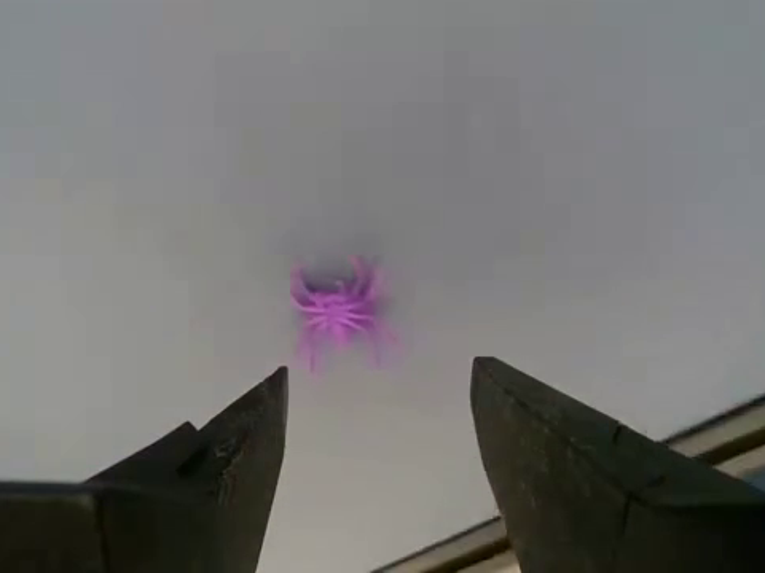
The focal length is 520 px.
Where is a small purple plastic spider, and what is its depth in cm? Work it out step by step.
Pixel: (338, 309)
Endpoints: (301, 318), (380, 308)
Apparent span = √((380 − 301)² + (318 − 308)²) = 80 px
Real span ≈ 2.2 cm
Depth = focal length × real span ÷ apparent span = 520 × 2.2 ÷ 80 = 14.3 cm
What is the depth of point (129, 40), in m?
0.120
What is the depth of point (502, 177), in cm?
12.8
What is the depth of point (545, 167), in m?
0.127
